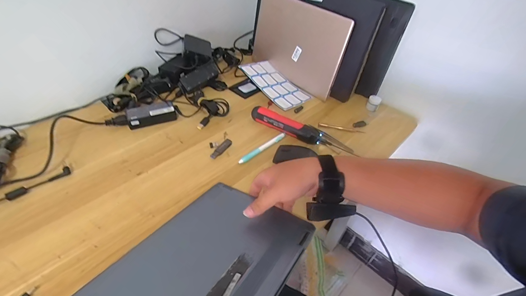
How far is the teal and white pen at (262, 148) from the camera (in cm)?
57.8
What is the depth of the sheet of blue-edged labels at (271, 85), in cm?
74.2
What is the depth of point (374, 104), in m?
0.691
